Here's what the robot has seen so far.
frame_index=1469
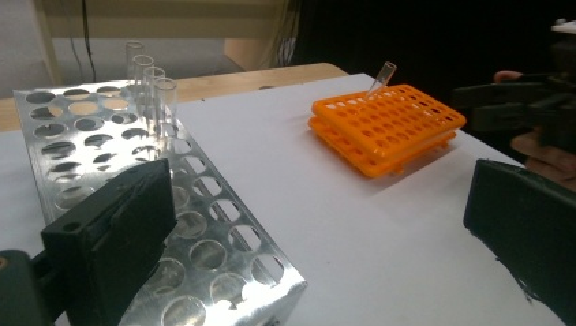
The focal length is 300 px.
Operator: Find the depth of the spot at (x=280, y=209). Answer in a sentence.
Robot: From the lens, the spot at (x=280, y=209) is about 0.297 m away.
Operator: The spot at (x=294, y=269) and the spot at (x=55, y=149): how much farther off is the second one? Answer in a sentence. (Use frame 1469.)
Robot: Subtracting the depth of the spot at (x=294, y=269) from that of the spot at (x=55, y=149) gives 0.026 m.
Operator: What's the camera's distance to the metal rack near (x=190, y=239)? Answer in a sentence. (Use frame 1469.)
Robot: The distance from the camera to the metal rack near (x=190, y=239) is 0.164 m.
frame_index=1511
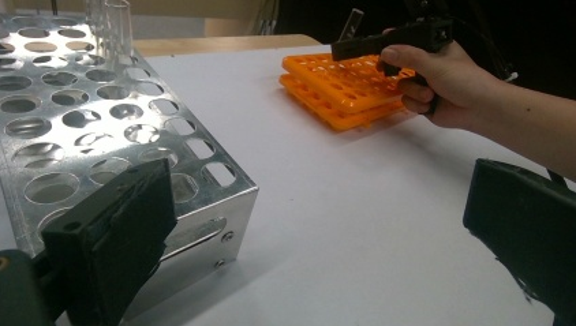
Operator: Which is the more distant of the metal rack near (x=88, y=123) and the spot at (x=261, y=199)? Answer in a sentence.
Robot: As for the metal rack near (x=88, y=123) and the spot at (x=261, y=199), the farther away is the spot at (x=261, y=199).
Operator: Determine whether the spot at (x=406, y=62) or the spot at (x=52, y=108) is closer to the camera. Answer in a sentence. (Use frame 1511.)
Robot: Of the spot at (x=406, y=62) and the spot at (x=52, y=108), the lower depth value goes to the spot at (x=52, y=108).
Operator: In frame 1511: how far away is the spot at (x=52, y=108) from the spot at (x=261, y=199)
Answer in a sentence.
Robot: The spot at (x=52, y=108) lies at a distance from the spot at (x=261, y=199) of about 0.156 m.
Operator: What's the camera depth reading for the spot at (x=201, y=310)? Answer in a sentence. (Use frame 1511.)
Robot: The scene depth at the spot at (x=201, y=310) is 0.177 m.
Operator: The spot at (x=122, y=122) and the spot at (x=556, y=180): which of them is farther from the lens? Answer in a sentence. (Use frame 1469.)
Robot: Between the spot at (x=122, y=122) and the spot at (x=556, y=180), the object deeper in the scene is the spot at (x=556, y=180).
